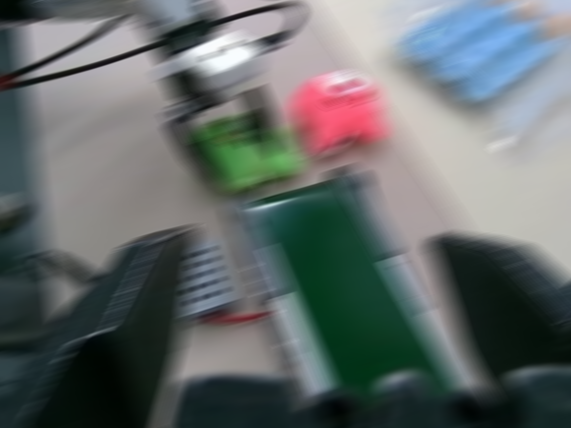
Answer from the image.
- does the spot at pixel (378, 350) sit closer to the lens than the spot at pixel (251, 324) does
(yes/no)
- yes
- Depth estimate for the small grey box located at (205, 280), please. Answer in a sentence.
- Along the camera's viewing axis, the small grey box located at (205, 280) is 30.7 cm out.
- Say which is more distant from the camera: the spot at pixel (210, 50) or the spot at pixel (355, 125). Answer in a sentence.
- In this photo, of the spot at pixel (210, 50) and the spot at pixel (355, 125), the more distant one is the spot at pixel (355, 125).
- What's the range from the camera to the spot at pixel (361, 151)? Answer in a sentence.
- The photo places the spot at pixel (361, 151) at a depth of 43.8 cm.
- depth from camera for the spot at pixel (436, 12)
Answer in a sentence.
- The range from the camera to the spot at pixel (436, 12) is 53.7 cm.
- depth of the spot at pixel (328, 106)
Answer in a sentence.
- The z-distance from the camera to the spot at pixel (328, 106) is 40.0 cm.
